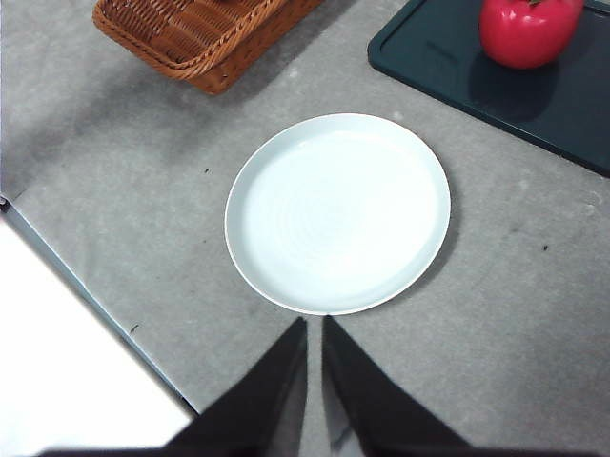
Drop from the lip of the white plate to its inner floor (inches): 0.5
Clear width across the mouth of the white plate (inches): 6.9
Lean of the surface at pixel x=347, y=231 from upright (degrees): 90
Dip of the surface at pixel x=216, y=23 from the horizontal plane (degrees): 1
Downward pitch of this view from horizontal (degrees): 61
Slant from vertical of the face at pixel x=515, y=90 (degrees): 88
